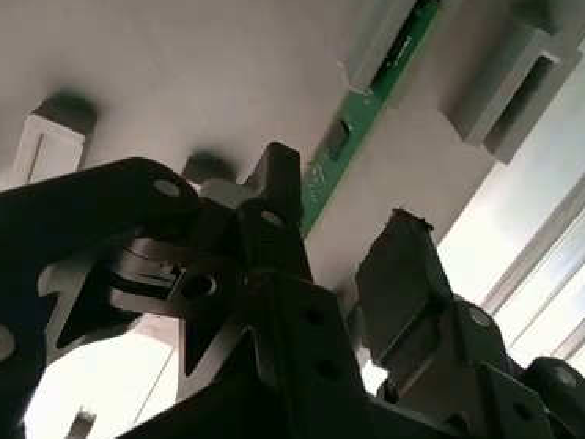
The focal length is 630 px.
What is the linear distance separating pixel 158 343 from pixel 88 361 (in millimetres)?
31

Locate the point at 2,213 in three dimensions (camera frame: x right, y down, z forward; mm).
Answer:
(-42, -1, 90)

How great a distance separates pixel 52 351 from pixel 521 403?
72 millimetres

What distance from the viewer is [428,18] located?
158 mm

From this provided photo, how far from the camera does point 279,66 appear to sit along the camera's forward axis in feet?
0.612

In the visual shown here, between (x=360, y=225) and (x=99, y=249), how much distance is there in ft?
0.421

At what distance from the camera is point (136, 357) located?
25.1cm

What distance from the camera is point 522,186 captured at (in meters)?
0.211

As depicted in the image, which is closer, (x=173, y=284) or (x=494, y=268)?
(x=173, y=284)

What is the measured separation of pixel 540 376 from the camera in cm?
11.8

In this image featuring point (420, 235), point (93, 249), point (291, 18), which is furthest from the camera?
point (291, 18)

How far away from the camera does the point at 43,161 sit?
7.57 inches

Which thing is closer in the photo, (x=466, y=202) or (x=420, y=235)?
(x=420, y=235)

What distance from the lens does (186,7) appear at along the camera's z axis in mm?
179

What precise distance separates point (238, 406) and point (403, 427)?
0.024m

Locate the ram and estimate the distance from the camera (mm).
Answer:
(370, 106), 173 mm

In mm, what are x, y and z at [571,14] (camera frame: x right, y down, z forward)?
(80, -59, 180)

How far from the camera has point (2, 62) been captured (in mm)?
187
